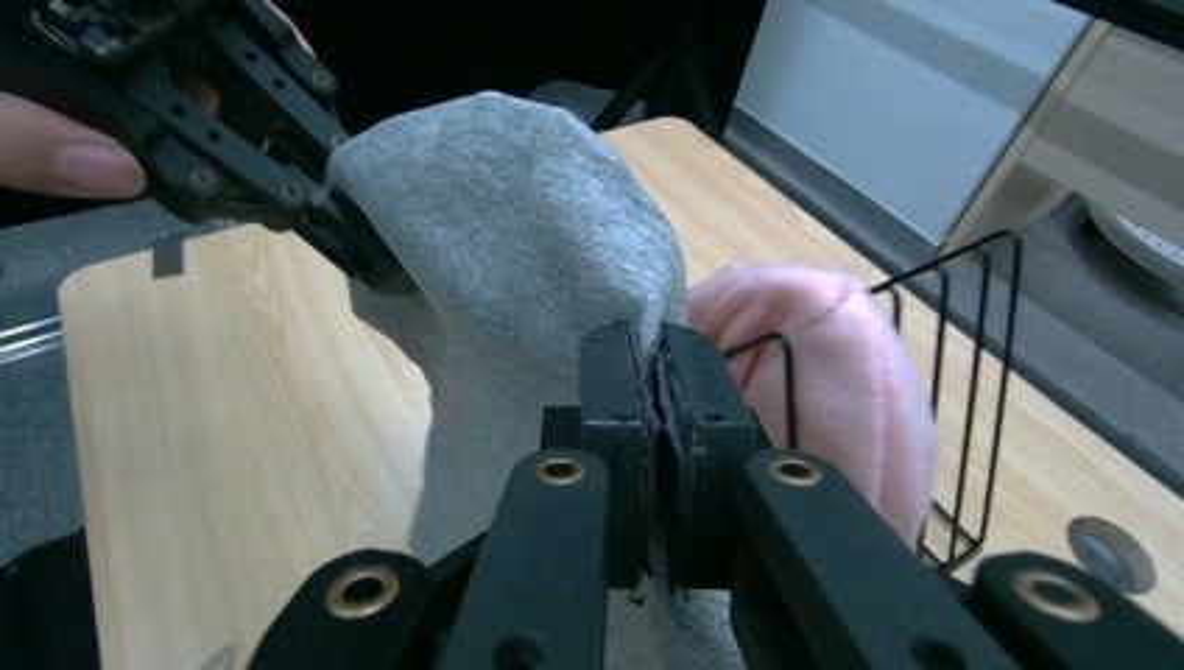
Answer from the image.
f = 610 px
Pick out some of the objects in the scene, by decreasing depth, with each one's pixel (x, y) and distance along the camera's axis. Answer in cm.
1. black tripod: [671, 82], 155.7 cm
2. black wire basket: [953, 314], 138.7 cm
3. pink cloth: [861, 400], 21.6 cm

